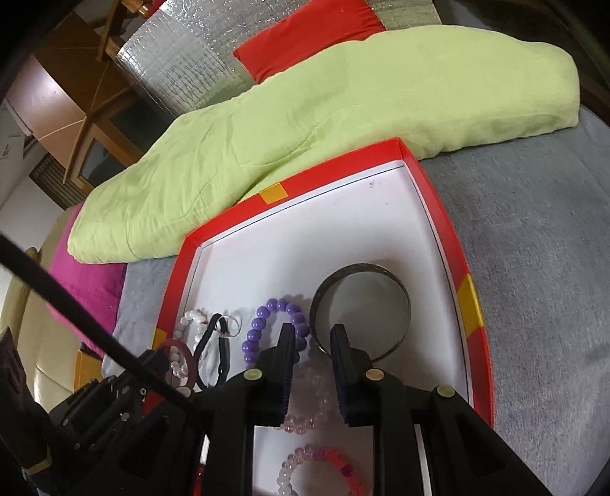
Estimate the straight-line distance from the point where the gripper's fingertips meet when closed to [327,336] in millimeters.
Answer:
14

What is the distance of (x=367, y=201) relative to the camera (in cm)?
17.4

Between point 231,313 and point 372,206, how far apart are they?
0.475 ft

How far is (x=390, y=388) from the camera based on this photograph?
0.07 m

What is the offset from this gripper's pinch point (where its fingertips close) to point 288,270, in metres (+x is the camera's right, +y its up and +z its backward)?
(-0.017, 0.035, -0.051)

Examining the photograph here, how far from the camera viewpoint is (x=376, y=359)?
0.12 metres

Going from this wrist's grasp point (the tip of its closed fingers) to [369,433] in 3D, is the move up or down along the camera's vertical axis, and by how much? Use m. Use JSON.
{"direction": "down", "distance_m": 0.050}

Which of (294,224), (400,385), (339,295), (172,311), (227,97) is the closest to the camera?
(400,385)

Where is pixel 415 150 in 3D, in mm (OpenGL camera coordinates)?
(88, 97, -160)

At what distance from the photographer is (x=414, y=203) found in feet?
0.50

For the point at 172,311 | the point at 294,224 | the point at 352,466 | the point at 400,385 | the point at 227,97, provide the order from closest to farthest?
the point at 400,385 < the point at 352,466 < the point at 294,224 < the point at 172,311 < the point at 227,97

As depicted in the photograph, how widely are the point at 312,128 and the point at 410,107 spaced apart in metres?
0.09

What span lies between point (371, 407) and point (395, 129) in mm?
183

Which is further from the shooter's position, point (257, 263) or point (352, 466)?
point (257, 263)

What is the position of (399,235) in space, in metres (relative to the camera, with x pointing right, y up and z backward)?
(0.060, 0.022, -0.147)

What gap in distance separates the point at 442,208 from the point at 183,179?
10.49 inches

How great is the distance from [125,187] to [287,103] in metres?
0.33

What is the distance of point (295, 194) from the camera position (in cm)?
21.0

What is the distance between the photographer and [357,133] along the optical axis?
0.546 feet

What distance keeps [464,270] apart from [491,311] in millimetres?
38

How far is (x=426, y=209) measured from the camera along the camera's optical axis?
14.0cm

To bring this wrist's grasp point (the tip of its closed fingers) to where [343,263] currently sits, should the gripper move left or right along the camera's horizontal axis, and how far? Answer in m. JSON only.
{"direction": "right", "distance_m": 0.022}

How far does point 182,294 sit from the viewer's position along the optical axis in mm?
241

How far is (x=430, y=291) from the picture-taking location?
120 mm

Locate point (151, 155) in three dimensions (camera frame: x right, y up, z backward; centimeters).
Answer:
(-35.2, 25.1, -38.8)

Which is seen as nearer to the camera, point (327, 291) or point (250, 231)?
point (327, 291)
